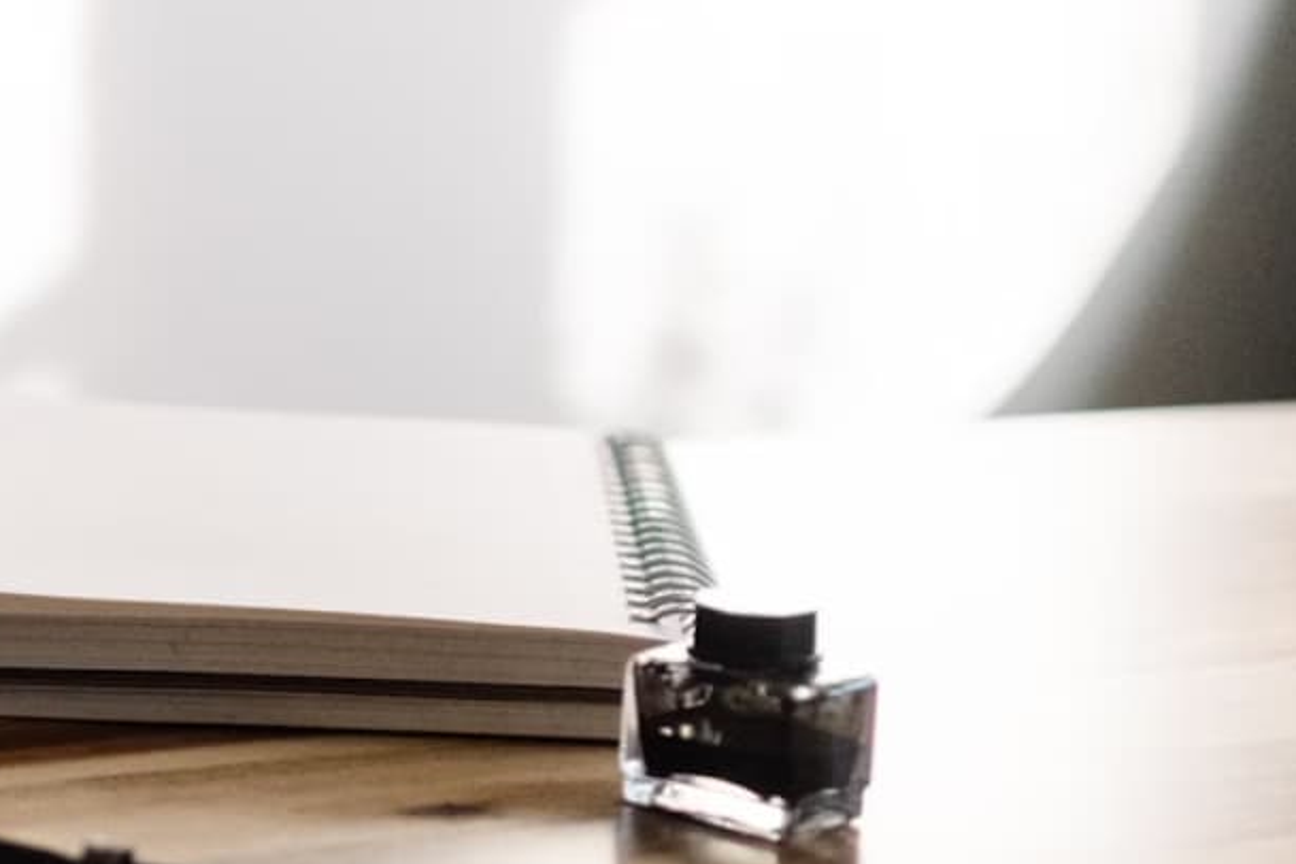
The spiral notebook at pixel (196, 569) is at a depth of 0.97m.
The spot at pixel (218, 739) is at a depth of 0.94m.
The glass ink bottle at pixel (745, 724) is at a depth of 0.87m.
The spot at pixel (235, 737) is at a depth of 0.95m.
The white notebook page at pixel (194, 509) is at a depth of 1.02m.
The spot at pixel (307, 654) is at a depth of 0.95m.
